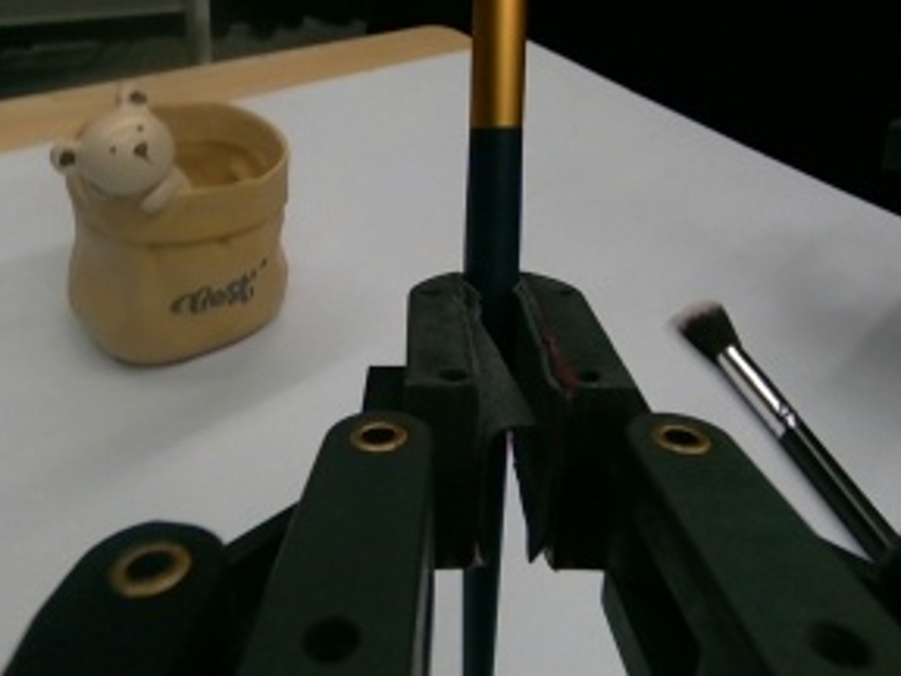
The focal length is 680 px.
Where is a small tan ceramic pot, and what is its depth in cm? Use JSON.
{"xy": [179, 267], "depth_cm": 23.7}
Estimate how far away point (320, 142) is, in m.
0.421
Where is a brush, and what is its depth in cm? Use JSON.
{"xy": [705, 323], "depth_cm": 32.4}
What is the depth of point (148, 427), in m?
0.244
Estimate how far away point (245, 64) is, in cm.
53.9
